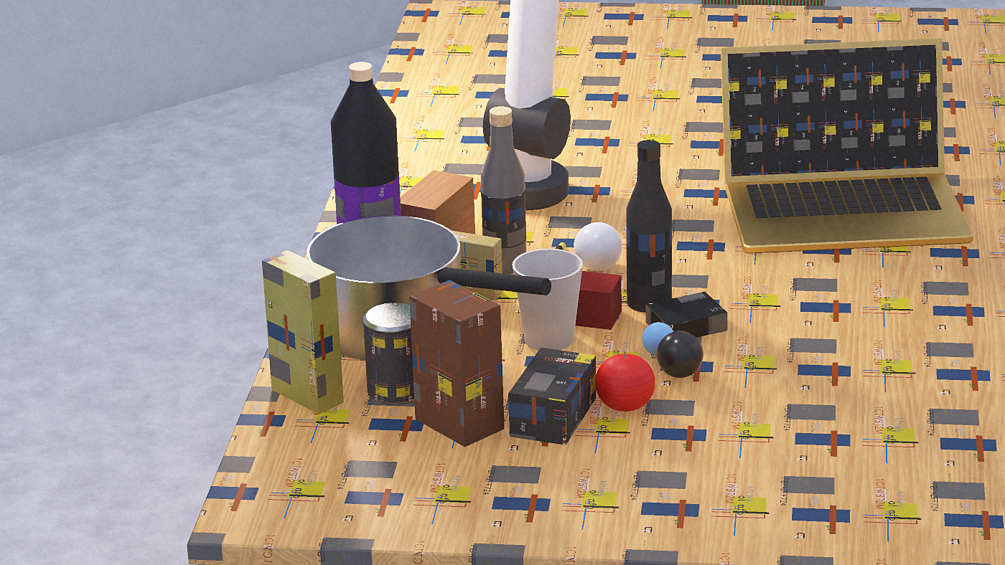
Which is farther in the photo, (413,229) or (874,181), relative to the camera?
(874,181)

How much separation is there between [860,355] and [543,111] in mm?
637

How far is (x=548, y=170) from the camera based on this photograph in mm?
3895

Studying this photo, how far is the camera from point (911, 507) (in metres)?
3.13

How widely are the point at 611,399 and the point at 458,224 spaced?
52.3 cm

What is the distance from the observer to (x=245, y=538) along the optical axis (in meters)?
3.11

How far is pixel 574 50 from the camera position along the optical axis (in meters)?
4.42

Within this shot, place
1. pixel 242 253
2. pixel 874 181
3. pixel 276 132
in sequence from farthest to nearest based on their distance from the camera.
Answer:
1. pixel 276 132
2. pixel 242 253
3. pixel 874 181

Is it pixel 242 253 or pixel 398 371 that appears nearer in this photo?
pixel 398 371

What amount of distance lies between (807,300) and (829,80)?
43.7 centimetres

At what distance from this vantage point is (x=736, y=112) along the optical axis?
390.5 centimetres

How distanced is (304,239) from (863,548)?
9.588ft

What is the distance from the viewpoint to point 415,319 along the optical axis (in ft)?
10.75

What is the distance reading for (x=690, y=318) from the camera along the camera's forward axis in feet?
11.51

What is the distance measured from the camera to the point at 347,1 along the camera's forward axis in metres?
6.70

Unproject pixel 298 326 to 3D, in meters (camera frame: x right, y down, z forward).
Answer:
(-0.252, 0.054, 3.334)

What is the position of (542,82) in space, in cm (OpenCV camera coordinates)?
(5.7, -28.5, 383.2)
